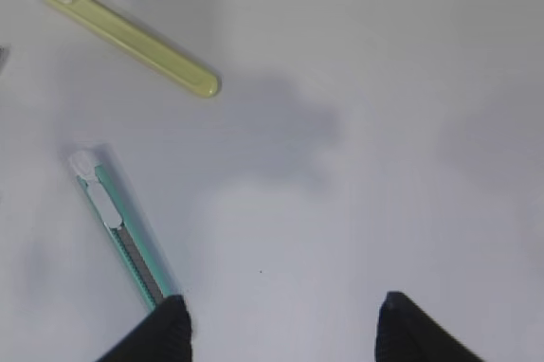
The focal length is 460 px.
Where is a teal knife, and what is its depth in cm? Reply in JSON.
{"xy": [124, 228], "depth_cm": 27.1}
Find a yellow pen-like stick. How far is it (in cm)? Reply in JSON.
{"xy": [137, 48], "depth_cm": 27.2}
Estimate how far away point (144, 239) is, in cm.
28.0
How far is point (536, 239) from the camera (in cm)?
29.7
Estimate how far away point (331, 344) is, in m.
0.290
